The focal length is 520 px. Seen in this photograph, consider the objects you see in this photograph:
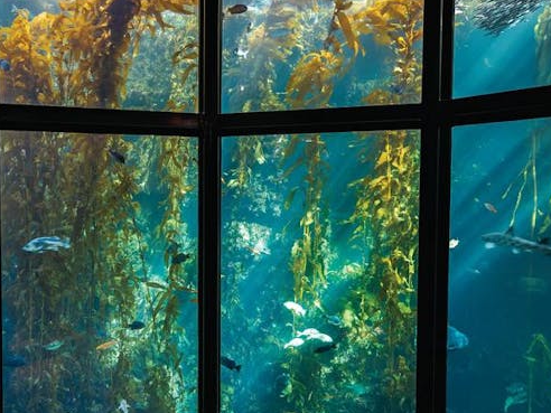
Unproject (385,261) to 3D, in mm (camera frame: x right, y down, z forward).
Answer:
(708, 371, 3518)

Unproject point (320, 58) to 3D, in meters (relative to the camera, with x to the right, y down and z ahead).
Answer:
(0.27, -0.95, 3.46)

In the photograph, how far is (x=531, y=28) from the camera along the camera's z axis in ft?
10.6

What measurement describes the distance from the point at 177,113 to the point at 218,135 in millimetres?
281

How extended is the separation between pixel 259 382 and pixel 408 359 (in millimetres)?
1322

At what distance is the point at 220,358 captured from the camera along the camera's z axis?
3.05 m

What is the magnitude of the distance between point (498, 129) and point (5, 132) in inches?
156

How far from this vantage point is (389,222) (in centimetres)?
350

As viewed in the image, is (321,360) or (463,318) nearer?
(463,318)

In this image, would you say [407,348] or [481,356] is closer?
[407,348]

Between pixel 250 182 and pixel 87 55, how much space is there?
1340 millimetres

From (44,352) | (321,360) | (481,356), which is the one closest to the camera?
(44,352)

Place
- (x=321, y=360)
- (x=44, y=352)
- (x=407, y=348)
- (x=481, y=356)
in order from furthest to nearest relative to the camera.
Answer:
(x=481, y=356)
(x=321, y=360)
(x=407, y=348)
(x=44, y=352)

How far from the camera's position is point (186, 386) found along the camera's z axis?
10.9 ft

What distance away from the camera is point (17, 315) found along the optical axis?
2.91 meters

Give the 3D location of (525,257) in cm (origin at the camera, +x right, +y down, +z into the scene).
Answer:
(296, 64, 663)

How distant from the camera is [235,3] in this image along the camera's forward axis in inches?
125

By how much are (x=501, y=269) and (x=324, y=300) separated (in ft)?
17.7

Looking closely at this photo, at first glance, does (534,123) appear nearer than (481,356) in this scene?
Yes

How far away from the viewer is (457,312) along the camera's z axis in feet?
9.77

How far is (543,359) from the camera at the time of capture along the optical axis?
5744 millimetres

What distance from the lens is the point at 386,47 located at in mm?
3293

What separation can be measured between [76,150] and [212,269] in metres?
1.12
